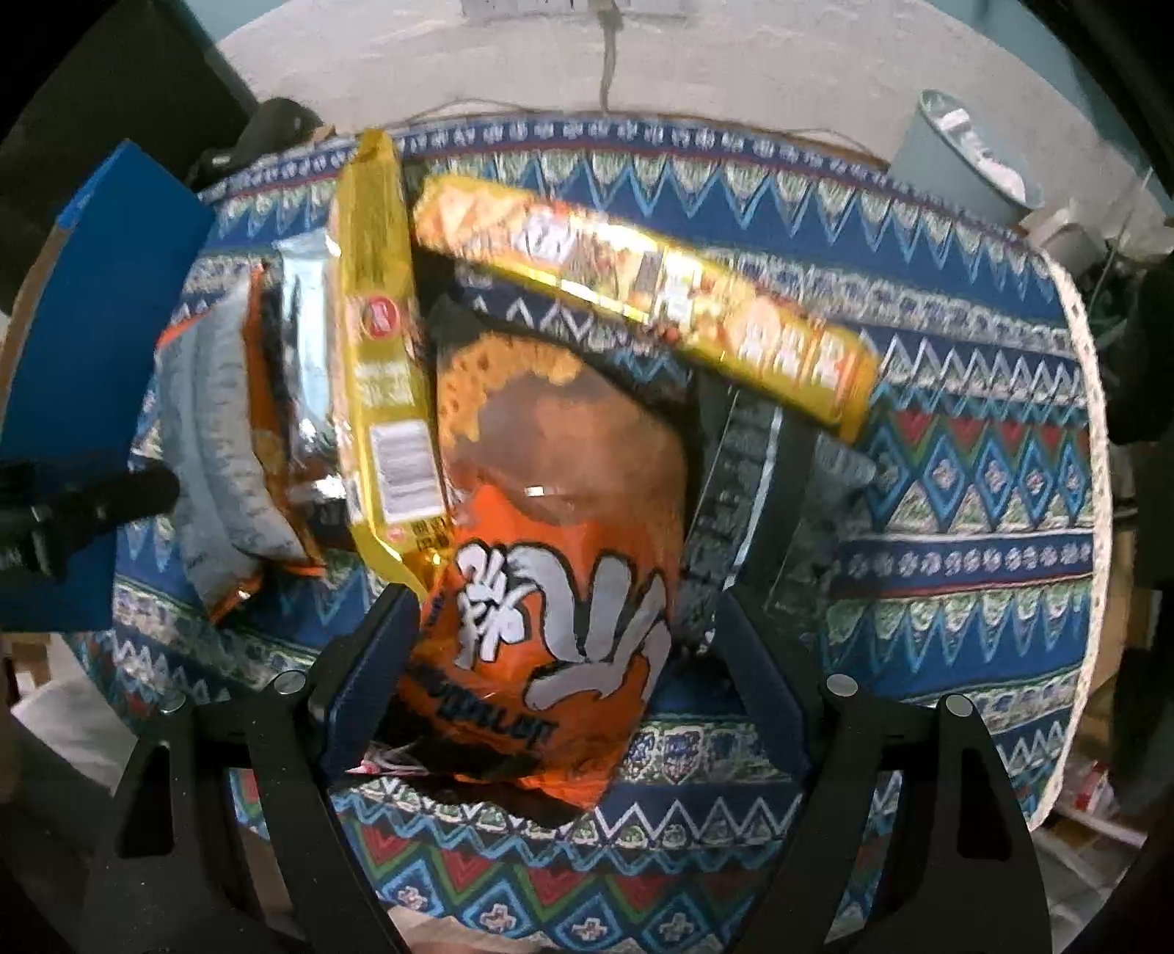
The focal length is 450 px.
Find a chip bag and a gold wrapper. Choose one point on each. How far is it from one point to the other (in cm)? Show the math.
Chip bag: at (540, 654), depth ≈ 9.8 cm
Gold wrapper: at (711, 312), depth ≈ 15.5 cm
Offset across the image ≈ 11.7 cm
Depth offset = 15.5 - 9.8 = 5.7 cm
Straight-line distance = sqrt(offset across the image^2 + depth offset^2) = sqrt(11.7^2 + 5.7^2) = 13.0 cm
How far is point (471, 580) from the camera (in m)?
0.110
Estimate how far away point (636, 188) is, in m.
0.185
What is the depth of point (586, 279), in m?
0.162
